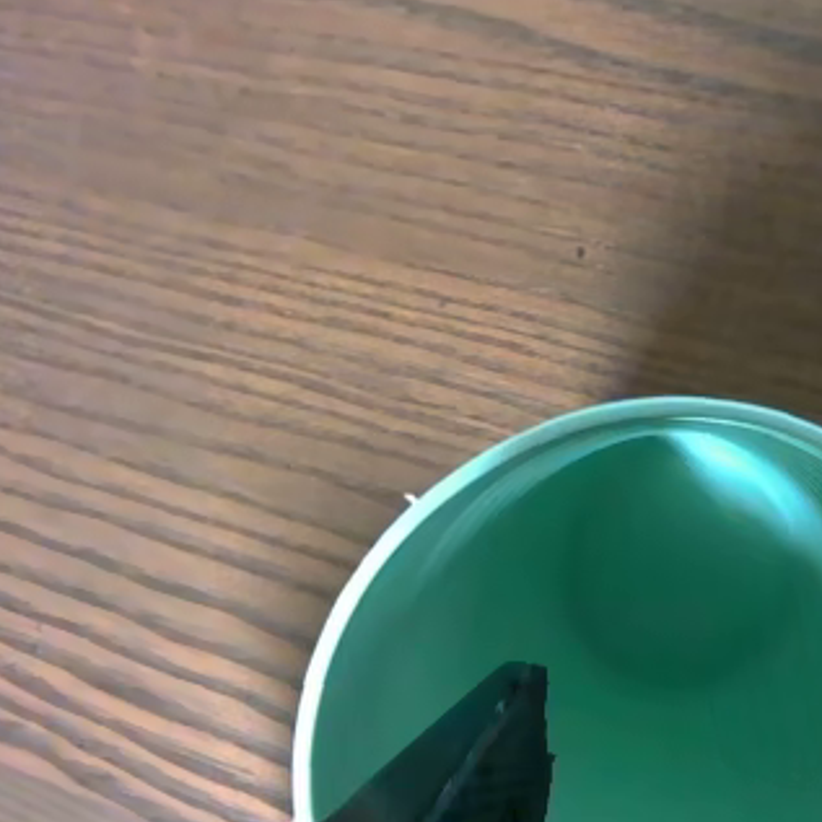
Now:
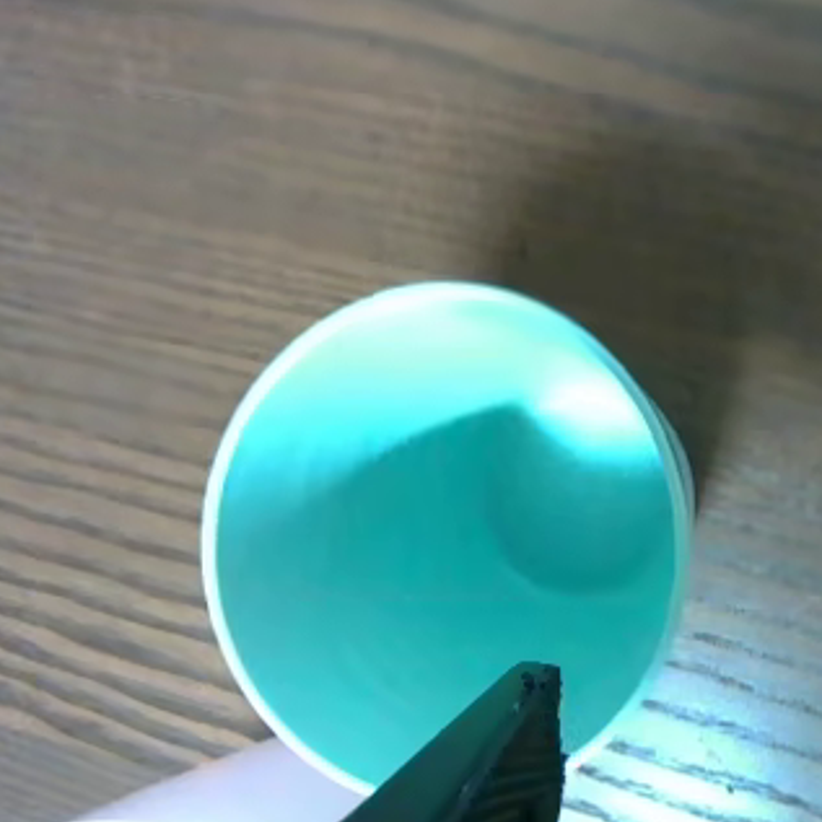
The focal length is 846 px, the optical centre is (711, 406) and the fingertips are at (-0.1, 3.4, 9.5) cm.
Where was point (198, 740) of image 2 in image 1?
[217, 803]
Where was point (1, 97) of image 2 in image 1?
[15, 77]
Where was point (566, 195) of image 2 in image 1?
[635, 190]
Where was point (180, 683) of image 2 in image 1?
[199, 739]
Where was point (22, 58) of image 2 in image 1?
[35, 33]
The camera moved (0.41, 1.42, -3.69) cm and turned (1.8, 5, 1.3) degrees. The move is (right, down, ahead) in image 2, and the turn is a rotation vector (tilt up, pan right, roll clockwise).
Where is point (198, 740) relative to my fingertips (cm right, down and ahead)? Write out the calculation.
Match in image 1: (217, 803)
Lens distortion: small
Corrected for the turn = (217, 803) rotated by (-1.8, -5, -1.3) degrees = (114, 873)
Shift in y = 873 - 740 = 133 px
Pixels from centre = 873 - 406 = 467 px
Depth = (focal length × move down - pixels from centre × move ahead) / shift = (846 × 1.42 - 467 × (-3.69)) / 133 = (1201.32 - (-1723.23)) / 133 = 2924.55 / 133 = 22.0 cm
Right of the camera ≈ -13.5 cm
Down from the camera ≈ 8.8 cm
Offset = (right, down, depth) - fingertips = (-13.5, 8.8, 22.0) - (-0.1, 3.4, 9.5) = (-13.4, 5.4, 12.5) cm
Between the fingers? no
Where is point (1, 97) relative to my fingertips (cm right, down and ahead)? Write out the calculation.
Match in image 1: (15, 77)
Lens distortion: small
Corrected for the turn = (15, 77) rotated by (-1.8, -5, -1.3) degrees = (-117, 100)
Shift in x = -117 - 1 = -118 px
Pixels from centre = -117 - 711 = -828 px
Depth = (focal length × move right - pixels from centre × move ahead) / shift = (846 × 0.41 - (-828) × (-3.69)) / (-118) = (346.86 - 3055.32) / (-118) = -2708.46 / (-118) = 23.0 cm
Right of the camera ≈ -19.6 cm
Down from the camera ≈ -8.5 cm
Offset = (right, down, depth) - fingertips = (-19.6, -8.5, 23.0) - (-0.1, 3.4, 9.5) = (-19.5, -11.9, 13.5) cm
Between the fingers? no
